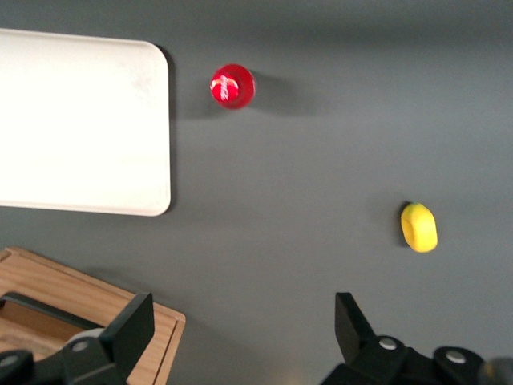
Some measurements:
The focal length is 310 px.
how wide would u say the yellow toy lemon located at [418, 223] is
5.2 centimeters
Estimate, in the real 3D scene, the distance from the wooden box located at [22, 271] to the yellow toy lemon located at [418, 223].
64.1 centimeters
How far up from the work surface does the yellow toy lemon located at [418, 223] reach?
4.8 centimeters
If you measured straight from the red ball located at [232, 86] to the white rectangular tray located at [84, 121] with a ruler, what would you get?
28.9 centimeters
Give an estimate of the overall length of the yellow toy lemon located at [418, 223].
8.1 centimeters
